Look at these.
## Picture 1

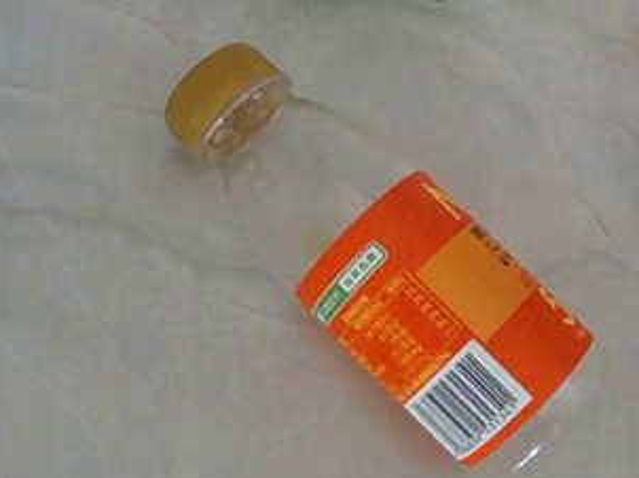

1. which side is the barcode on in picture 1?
right
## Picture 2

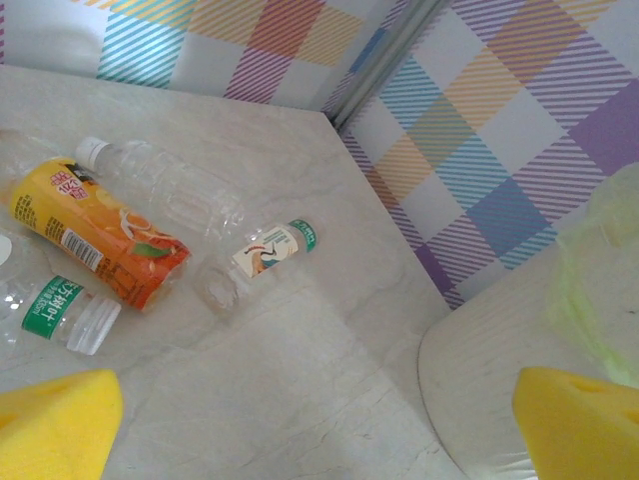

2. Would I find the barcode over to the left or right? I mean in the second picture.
left
